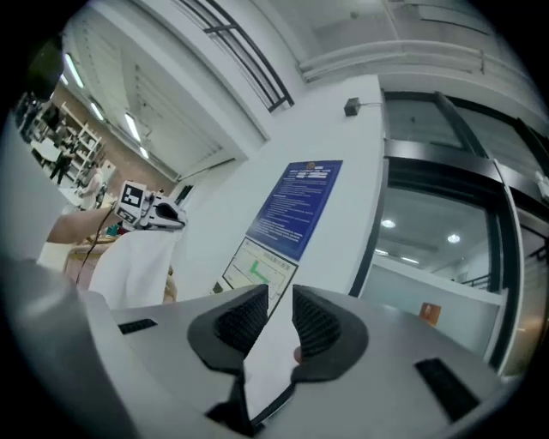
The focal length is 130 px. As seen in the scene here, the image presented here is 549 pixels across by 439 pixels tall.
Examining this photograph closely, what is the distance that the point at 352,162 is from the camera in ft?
1.551

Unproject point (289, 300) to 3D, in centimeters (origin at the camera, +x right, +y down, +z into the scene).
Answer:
(3.2, 23.0, 34.5)

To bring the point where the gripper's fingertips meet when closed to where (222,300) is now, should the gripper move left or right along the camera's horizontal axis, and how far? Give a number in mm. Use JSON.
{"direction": "left", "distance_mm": 30}

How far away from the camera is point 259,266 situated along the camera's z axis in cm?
46.0

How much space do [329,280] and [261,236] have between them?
1.026 ft

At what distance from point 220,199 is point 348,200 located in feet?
3.062

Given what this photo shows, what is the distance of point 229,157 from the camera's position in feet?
4.896

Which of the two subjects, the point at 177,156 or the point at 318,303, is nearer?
the point at 318,303

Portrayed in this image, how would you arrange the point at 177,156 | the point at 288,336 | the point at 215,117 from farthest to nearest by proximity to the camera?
the point at 177,156, the point at 215,117, the point at 288,336

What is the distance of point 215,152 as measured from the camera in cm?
187.0

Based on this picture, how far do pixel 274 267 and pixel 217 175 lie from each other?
1.514 m

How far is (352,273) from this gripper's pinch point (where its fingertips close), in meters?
0.307

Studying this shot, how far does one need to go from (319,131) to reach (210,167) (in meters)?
2.081

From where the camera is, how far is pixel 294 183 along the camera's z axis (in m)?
0.583

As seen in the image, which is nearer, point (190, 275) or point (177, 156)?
point (190, 275)

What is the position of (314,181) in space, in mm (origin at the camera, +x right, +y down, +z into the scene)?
(153, -172, 527)

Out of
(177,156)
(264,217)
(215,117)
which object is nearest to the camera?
(264,217)

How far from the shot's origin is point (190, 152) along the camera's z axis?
2229mm

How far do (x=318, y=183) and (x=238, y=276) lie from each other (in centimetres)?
50.2

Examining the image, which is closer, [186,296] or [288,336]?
[288,336]

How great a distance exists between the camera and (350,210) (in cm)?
38.7

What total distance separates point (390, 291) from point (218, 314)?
74.2 cm

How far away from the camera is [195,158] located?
2.392 metres

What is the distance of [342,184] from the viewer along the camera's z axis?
0.447 m

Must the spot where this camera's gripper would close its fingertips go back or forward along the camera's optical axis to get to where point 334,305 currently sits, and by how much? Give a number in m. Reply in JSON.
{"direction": "back", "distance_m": 0.038}

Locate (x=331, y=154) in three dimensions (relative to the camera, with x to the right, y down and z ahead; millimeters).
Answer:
(256, -324, 560)

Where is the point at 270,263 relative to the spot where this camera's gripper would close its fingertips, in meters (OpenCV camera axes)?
(-0.020, 0.094, 0.334)
